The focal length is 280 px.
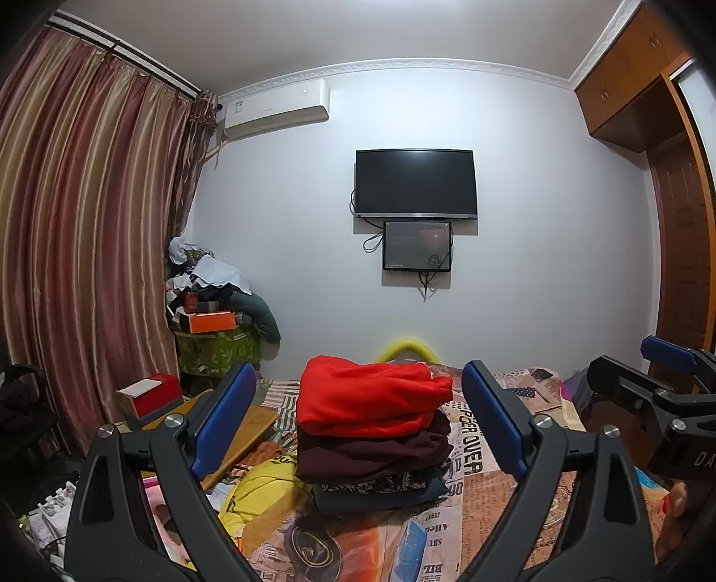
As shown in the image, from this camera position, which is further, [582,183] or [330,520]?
[582,183]

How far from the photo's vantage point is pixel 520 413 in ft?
0.27

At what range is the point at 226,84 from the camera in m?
1.54

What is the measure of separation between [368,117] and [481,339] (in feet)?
5.12

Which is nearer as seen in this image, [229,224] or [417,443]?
[417,443]

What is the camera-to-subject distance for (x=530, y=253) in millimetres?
1419

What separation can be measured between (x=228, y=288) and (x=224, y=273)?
0.11m

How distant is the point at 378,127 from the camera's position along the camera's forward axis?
1538mm

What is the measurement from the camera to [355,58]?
1.45 metres

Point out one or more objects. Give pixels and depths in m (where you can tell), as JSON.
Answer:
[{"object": "TV", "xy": [414, 184], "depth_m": 1.456}, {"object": "yellow garment", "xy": [264, 493], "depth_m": 0.359}, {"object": "red box", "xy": [152, 394], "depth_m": 0.694}, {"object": "curtains", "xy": [90, 269]}, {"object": "wardrobe", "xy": [680, 224]}, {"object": "wooden board", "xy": [246, 425]}]

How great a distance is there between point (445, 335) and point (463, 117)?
4.589 ft

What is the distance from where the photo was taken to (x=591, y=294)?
4.396 ft

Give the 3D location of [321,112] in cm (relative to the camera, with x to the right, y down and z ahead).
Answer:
(-25.3, -117.6, 154.8)

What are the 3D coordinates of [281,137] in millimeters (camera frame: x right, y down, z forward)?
(-546, -1062, 1656)

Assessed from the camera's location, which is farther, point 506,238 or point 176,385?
point 506,238

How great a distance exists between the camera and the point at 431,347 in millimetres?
1556

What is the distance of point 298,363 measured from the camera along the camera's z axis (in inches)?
66.14

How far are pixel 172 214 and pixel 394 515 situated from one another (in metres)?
1.97
